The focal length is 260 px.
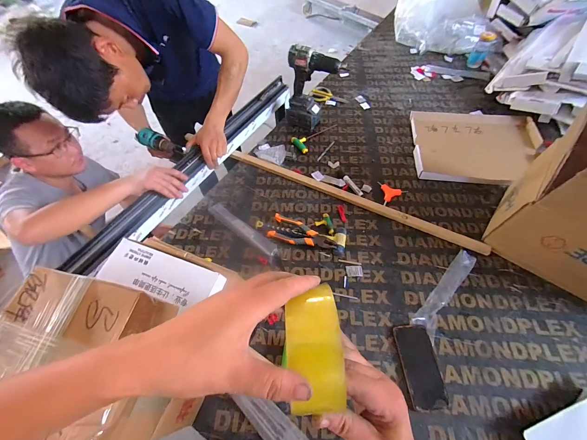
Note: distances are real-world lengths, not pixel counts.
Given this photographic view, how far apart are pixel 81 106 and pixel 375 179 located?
2.691 feet

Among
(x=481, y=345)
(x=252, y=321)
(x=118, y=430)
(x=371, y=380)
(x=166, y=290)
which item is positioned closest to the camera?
(x=252, y=321)

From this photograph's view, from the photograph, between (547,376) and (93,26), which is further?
(93,26)

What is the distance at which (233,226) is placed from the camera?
0.761m

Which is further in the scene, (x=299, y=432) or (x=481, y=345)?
(x=481, y=345)

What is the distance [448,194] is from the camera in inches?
32.88

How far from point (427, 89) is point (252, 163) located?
0.858 meters

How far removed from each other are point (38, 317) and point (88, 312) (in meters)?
0.063

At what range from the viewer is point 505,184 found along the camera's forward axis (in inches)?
32.30

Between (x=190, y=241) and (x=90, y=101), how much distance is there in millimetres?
407

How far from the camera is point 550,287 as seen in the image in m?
0.643

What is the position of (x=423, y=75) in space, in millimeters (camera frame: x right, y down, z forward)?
(607, -674, 1212)

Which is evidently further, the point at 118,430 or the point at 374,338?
the point at 374,338

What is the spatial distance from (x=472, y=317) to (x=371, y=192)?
0.427 m

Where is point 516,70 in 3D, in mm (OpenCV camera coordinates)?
(835, -561, 975)

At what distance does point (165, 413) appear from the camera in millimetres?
408

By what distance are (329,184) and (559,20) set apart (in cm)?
125.5

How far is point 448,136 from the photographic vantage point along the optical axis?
98.6cm

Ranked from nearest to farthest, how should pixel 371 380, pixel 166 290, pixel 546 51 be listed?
pixel 371 380 → pixel 166 290 → pixel 546 51

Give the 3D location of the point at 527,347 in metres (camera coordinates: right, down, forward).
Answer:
(0.524, 0.285, 0.582)

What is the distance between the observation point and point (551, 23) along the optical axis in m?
1.113

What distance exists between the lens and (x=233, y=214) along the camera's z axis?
79.3 centimetres

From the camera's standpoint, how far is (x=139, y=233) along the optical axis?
71.8 cm
